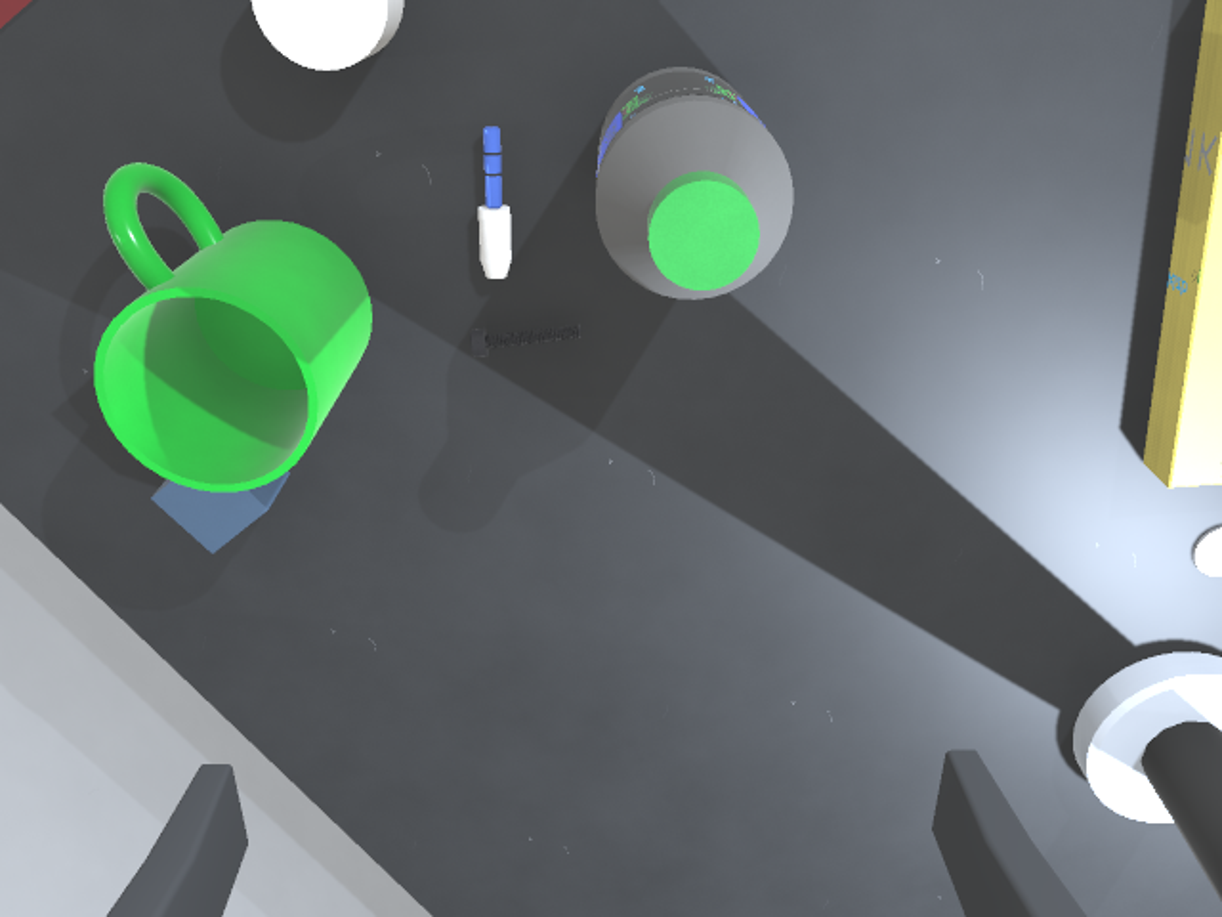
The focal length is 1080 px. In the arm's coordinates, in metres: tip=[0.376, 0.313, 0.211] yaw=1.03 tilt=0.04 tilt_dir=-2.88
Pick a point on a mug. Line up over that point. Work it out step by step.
Mug: at (216, 358)
Spot straight below the gripper: (605, 271)
Offset right in the image ≈ -0.158 m
Offset up in the image ≈ -0.034 m
Image right, in the arm's axes = (cos(yaw), sin(yaw)) = (cos(1.03), sin(1.03)) = (0.515, 0.857)
Image up, in the arm's axes = (-sin(yaw), cos(yaw)) = (-0.857, 0.515)
Move = offset right · image right + offset up · image up = -0.158 · (0.515, 0.857) + (-0.034) · (-0.857, 0.515) = (-0.052, -0.153) m
Target = tip + move = (0.376, 0.313) + (-0.052, -0.153) = (0.324, 0.160) m
Distance to move = √((-0.052)² + (-0.153)²) = 0.162 m
Lined up before the move (within 0.02 m)? 0.162 ≥ 0.02, so no
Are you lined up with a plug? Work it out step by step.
Plug: at (493, 211)
Spot straight below the gripper: (605, 271)
Offset right in the image ≈ -0.042 m
Offset up in the image ≈ 0.026 m
Image right, in the arm's axes = (cos(yaw), sin(yaw)) = (cos(1.03), sin(1.03)) = (0.515, 0.857)
Image up, in the arm's axes = (-sin(yaw), cos(yaw)) = (-0.857, 0.515)
Move = offset right · image right + offset up · image up = -0.042 · (0.515, 0.857) + 0.026 · (-0.857, 0.515) = (-0.044, -0.023) m
Target = tip + move = (0.376, 0.313) + (-0.044, -0.023) = (0.332, 0.290) m
Distance to move = √((-0.044)² + (-0.023)²) = 0.050 m
Lined up (within 0.02 m)? 0.050 ≥ 0.02, so no
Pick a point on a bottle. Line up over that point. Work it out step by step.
Bottle: at (690, 186)
Spot straight below the gripper: (605, 271)
Offset right in the image ≈ 0.024 m
Offset up in the image ≈ 0.060 m
Image right, in the arm's axes = (cos(yaw), sin(yaw)) = (cos(1.03), sin(1.03)) = (0.515, 0.857)
Image up, in the arm's axes = (-sin(yaw), cos(yaw)) = (-0.857, 0.515)
Move = offset right · image right + offset up · image up = 0.024 · (0.515, 0.857) + 0.060 · (-0.857, 0.515) = (-0.039, 0.051) m
Target = tip + move = (0.376, 0.313) + (-0.039, 0.051) = (0.337, 0.364) m
Distance to move = √((-0.039)² + 0.051²) = 0.064 m
Lined up before the move (within 0.02 m)? 0.064 ≥ 0.02, so no
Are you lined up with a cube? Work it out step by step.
Cube: at (216, 509)
Spot straight below the gripper: (605, 271)
Offset right in the image ≈ -0.158 m
Offset up in the image ≈ -0.089 m
Image right, in the arm's axes = (cos(yaw), sin(yaw)) = (cos(1.03), sin(1.03)) = (0.515, 0.857)
Image up, in the arm's axes = (-sin(yaw), cos(yaw)) = (-0.857, 0.515)
Move = offset right · image right + offset up · image up = -0.158 · (0.515, 0.857) + (-0.089) · (-0.857, 0.515) = (-0.005, -0.181) m
Target = tip + move = (0.376, 0.313) + (-0.005, -0.181) = (0.371, 0.132) m
Distance to move = √((-0.005)² + (-0.181)²) = 0.181 m
Lined up (within 0.02 m)? 0.181 ≥ 0.02, so no
